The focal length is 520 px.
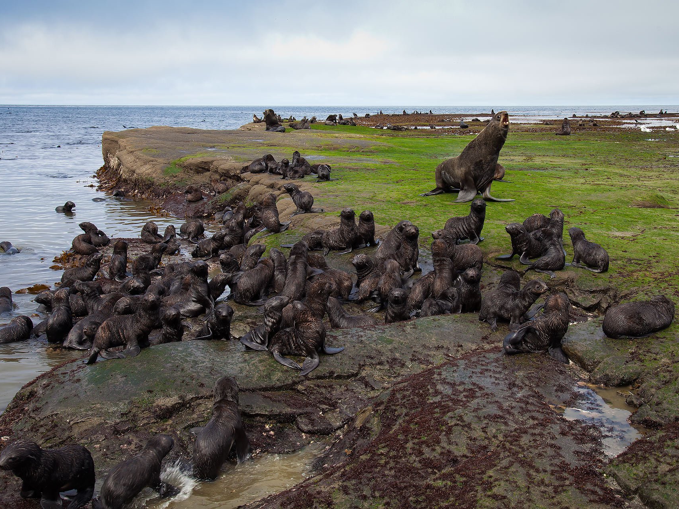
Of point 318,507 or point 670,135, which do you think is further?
point 670,135

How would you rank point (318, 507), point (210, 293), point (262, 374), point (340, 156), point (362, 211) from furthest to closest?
point (340, 156)
point (362, 211)
point (210, 293)
point (262, 374)
point (318, 507)

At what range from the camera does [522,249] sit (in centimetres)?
827

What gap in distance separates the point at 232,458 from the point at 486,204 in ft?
28.9

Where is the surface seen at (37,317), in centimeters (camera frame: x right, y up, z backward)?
(-535, -111, -938)

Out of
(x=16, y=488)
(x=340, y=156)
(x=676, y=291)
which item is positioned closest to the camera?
(x=16, y=488)

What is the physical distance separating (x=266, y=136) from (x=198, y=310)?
22.4 meters

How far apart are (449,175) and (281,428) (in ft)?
30.5

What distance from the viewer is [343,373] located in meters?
5.42

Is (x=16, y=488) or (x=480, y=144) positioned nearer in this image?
(x=16, y=488)

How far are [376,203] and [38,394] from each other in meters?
8.33

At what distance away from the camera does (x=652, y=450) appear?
3.61 m

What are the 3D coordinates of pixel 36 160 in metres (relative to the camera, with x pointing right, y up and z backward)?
(-19.75, 6.12, -34.52)

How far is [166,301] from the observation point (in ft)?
26.9

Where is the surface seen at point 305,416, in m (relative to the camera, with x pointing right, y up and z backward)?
(-0.32, -1.52, -4.94)

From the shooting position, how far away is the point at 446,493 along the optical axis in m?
3.37

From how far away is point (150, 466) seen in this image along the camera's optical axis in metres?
4.13

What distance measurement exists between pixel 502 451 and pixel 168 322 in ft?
14.3

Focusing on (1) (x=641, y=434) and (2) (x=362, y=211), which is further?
(2) (x=362, y=211)

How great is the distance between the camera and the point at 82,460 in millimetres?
4246

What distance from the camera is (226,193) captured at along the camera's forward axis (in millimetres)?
17182

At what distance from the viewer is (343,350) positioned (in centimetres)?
576

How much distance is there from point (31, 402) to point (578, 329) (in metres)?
5.85
